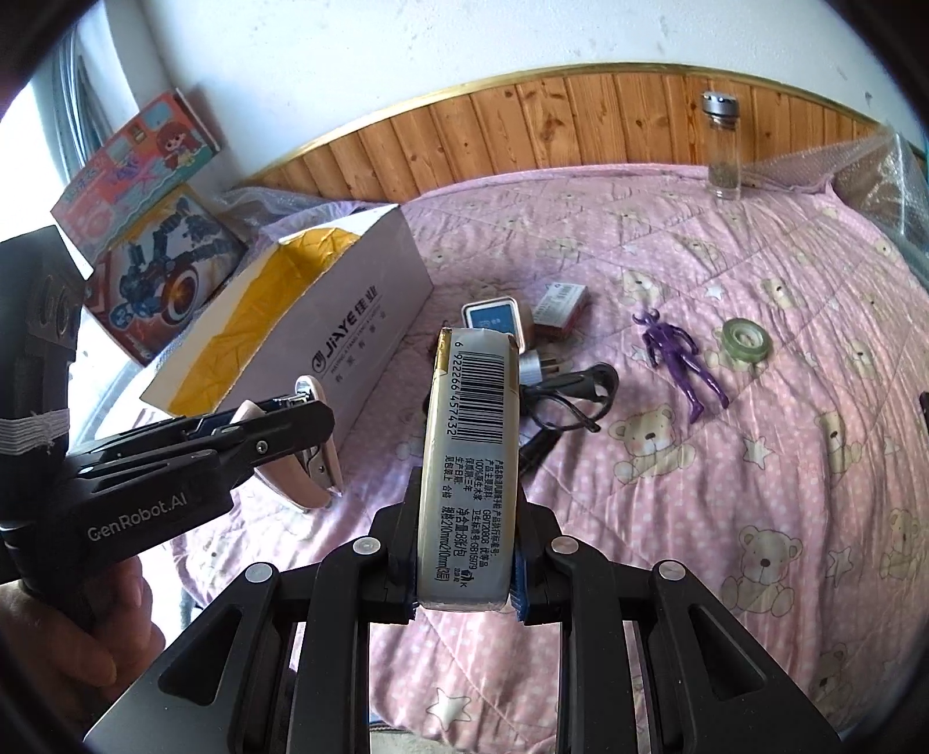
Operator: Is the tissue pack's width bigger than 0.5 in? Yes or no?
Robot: yes
